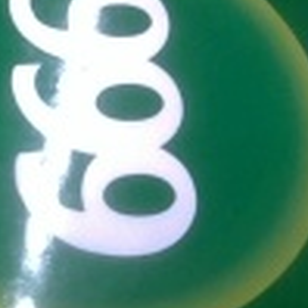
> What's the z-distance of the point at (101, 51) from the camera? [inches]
~3.0 inches
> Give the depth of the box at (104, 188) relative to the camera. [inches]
~2.7 inches
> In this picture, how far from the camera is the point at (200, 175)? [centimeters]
~7.2 centimeters
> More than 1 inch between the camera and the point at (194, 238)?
yes
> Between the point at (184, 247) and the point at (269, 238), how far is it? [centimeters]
~0.9 centimeters
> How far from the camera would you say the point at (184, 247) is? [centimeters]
~6.8 centimeters
